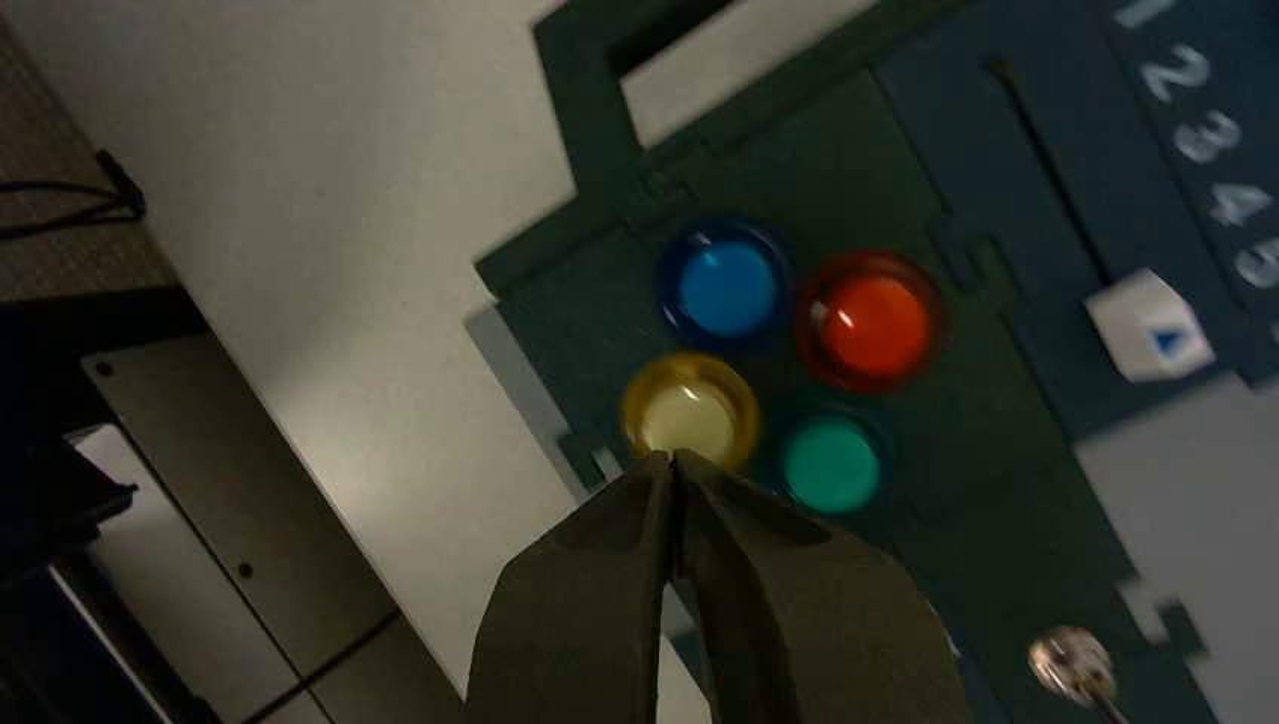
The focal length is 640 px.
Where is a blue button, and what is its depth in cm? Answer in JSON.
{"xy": [729, 285], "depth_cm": 13.9}
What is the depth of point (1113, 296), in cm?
13.2
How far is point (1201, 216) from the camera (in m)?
0.132
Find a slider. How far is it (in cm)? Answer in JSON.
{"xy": [1151, 323], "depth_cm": 12.6}
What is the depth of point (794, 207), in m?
0.142
